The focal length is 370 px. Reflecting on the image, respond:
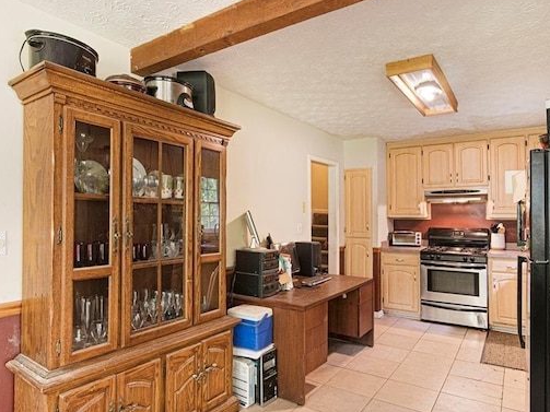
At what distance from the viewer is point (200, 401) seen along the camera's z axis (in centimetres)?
236

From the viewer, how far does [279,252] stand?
3.29 meters

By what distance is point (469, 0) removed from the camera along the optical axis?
75.7 inches

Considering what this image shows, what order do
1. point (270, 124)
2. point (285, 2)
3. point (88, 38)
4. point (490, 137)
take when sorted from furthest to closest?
point (490, 137)
point (270, 124)
point (88, 38)
point (285, 2)

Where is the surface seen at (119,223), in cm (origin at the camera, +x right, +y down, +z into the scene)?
(-84, 9, 197)

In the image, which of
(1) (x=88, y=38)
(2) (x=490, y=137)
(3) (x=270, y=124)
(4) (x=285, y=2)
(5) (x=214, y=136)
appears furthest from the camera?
(2) (x=490, y=137)

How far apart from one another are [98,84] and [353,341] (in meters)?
3.57

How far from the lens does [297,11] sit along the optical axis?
5.74 ft

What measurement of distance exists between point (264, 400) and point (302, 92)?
8.32 feet

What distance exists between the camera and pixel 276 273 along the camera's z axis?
316 centimetres

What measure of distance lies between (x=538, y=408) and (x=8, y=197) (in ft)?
9.60

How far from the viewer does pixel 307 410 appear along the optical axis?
2.70 meters

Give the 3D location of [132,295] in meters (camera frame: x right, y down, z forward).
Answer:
(-0.81, 0.51, 2.07)

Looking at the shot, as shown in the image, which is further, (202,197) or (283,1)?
(202,197)

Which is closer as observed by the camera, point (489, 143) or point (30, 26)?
point (30, 26)

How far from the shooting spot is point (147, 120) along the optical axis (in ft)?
6.98

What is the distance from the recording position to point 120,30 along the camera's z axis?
2.19 metres

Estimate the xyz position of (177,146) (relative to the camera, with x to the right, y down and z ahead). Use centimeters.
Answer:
(-63, -38, 237)

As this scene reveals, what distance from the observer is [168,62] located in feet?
7.60

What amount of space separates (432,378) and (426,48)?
106 inches

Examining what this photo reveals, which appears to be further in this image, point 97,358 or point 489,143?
point 489,143

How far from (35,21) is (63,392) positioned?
6.30 feet

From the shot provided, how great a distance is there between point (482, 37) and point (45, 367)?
2995 millimetres
